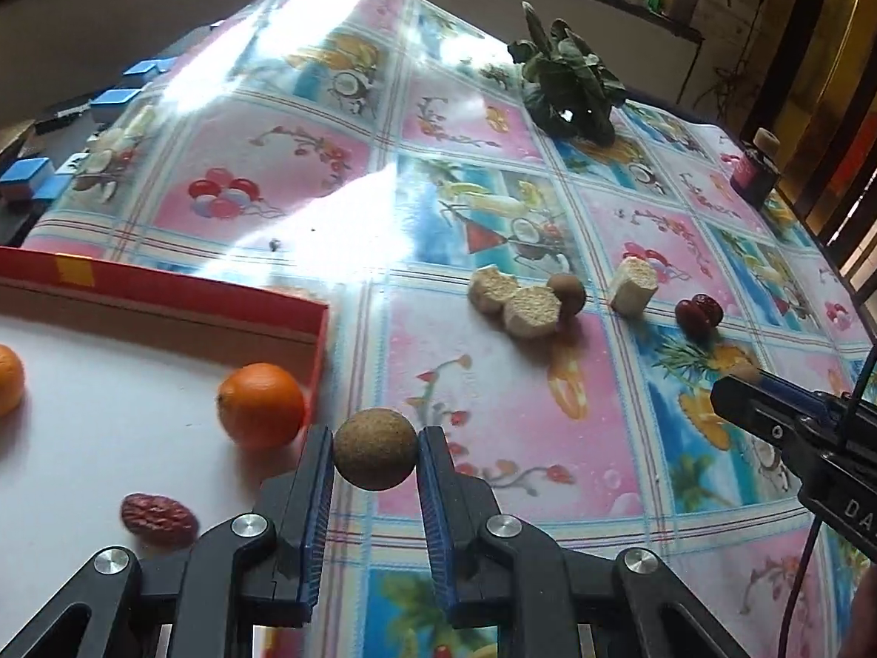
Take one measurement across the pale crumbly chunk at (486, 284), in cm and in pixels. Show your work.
Actual size ~ 2.4 cm
Endpoints: (473, 273), (506, 302)
Apparent size = sqrt((506 - 473)**2 + (302 - 273)**2) = 44 px
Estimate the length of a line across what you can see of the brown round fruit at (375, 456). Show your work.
Actual size ~ 2.2 cm
Endpoints: (375, 408), (375, 491)
Apparent size = 491 - 408 = 83 px
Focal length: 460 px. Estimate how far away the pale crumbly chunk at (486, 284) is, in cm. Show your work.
Depth = focal length * actual size / apparent size = 460 * 2.4 / 44 = 25.1 cm
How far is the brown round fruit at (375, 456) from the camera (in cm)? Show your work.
Depth = focal length * actual size / apparent size = 460 * 2.2 / 83 = 12.2 cm
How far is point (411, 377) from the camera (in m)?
0.215
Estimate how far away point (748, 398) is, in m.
0.139
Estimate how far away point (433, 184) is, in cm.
31.4
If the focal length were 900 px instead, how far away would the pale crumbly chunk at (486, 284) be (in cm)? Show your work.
Depth = focal length * actual size / apparent size = 900 * 2.4 / 44 = 49.1 cm
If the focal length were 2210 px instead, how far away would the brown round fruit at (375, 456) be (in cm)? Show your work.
Depth = focal length * actual size / apparent size = 2210 * 2.2 / 83 = 58.6 cm
